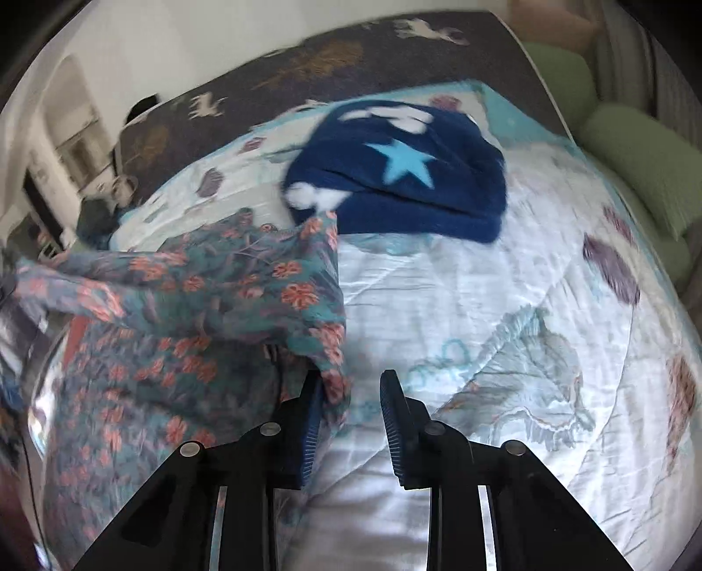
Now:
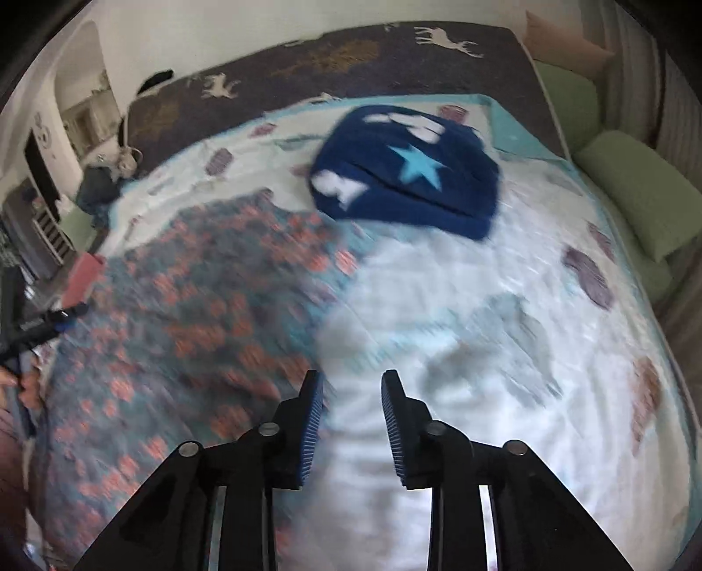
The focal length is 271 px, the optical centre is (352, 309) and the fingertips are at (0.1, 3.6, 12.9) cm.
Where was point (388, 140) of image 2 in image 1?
[367, 137]
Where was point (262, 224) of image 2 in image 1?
[242, 248]
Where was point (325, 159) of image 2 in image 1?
[297, 169]
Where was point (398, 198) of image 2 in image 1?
[386, 203]
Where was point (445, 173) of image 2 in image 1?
[436, 166]
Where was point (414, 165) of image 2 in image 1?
[399, 162]
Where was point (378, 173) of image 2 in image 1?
[358, 177]
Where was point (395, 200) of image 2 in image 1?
[384, 206]
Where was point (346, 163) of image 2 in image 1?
[320, 170]
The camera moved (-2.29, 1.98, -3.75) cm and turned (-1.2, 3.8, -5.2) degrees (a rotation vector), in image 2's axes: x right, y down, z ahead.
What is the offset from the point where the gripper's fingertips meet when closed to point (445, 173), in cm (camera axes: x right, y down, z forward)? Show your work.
Match in image 1: (436, 166)
Lens distortion: large, but it mostly cancels out here
Corrected for the turn = (436, 166) rotated by (1.2, -3.8, 5.2) degrees = (430, 169)
Disparity in x = 430 − 445 = -15 px
Pixels from centre = 430 − 352 = 78 px
Depth = (focal length × move right − pixels from centre × move ahead) / disparity = (271 × (-2.29) − 78 × (-3.75)) / (-15) = (-620.59 − (-292.5)) / (-15) = -328.09 / (-15) = 21.9 cm
Right of the camera ≈ 8.6 cm
Down from the camera ≈ -12.6 cm
Offset = (right, down, depth) − fingertips = (8.6, -12.6, 21.9) − (0.1, 3.6, 12.9) = (8.5, -16.2, 9.0) cm
Would the fingertips close on that exact spot? no
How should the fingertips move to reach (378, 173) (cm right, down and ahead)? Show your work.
Match in image 1: (358, 177)
Lens distortion: small
Corrected for the turn = (358, 177) rotated by (1.2, -3.8, 5.2) degrees = (352, 170)
Disparity in x = 352 − 378 = -26 px
Pixels from centre = 352 − 352 = 0 px
Depth = (focal length × move right − pixels from centre × move ahead) / disparity = (271 × (-2.29) − 0 × (-3.75)) / (-26) = (-620.59 − 0) / (-26) = -620.59 / (-26) = 23.9 cm
Right of the camera ≈ 2.5 cm
Down from the camera ≈ -13.2 cm
Offset = (right, down, depth) − fingertips = (2.5, -13.2, 23.9) − (0.1, 3.6, 12.9) = (2.4, -16.8, 11.0) cm
Would the fingertips close on that exact spot? no
